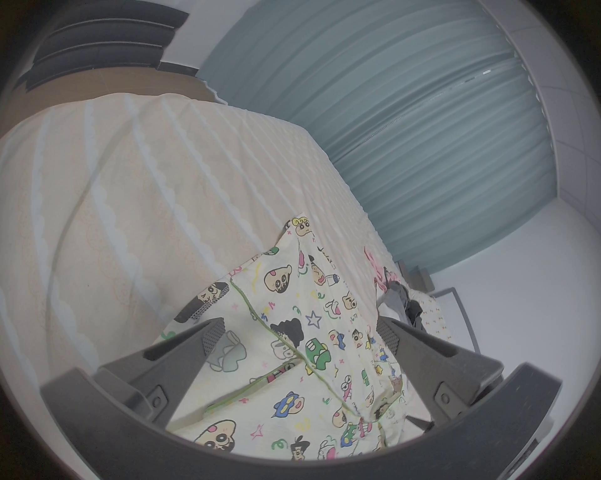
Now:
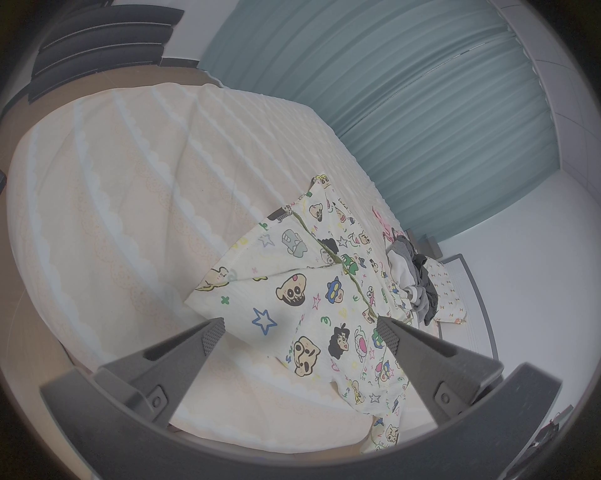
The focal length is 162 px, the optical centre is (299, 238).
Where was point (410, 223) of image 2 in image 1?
[402, 254]
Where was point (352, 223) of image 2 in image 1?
[335, 283]
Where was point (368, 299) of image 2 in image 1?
[342, 393]
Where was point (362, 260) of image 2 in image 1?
[341, 336]
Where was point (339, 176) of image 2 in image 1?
[327, 214]
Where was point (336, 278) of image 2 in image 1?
[294, 389]
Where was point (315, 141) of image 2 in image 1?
[302, 169]
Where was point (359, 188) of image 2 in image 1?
[350, 225]
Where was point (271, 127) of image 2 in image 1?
[241, 153]
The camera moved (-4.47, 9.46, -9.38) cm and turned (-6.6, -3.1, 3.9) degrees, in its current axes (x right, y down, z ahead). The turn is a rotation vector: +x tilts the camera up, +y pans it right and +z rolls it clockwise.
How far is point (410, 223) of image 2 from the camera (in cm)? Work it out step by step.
Match in image 1: (402, 254)
Lens distortion: too large to triangulate
Depth by eye ≈ 160.5 cm
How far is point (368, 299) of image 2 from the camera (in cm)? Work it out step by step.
Match in image 1: (342, 393)
Lens distortion: too large to triangulate
Depth by eye ≈ 32.4 cm
